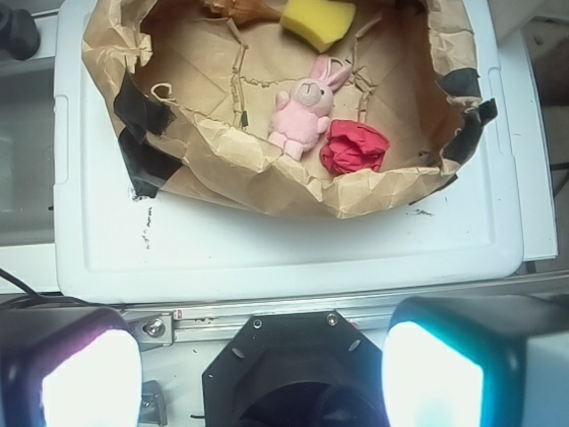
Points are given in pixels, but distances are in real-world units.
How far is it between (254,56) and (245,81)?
0.03m

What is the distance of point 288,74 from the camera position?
12.00 inches

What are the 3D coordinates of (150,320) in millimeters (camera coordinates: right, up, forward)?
(-131, -106, 319)

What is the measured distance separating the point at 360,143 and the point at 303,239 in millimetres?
107

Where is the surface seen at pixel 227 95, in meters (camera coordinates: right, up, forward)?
(-0.051, 0.107, 0.299)

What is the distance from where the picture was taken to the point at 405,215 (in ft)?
1.12

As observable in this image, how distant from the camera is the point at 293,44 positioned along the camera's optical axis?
307 mm

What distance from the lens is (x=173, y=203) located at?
324 mm

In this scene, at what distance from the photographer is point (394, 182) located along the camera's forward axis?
0.664 feet

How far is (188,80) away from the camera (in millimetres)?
295

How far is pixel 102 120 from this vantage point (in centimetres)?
32.5

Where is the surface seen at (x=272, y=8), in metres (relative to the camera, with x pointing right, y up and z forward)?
(-0.010, 0.188, 0.299)

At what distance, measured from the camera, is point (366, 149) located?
27.5 cm

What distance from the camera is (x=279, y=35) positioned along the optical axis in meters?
0.31
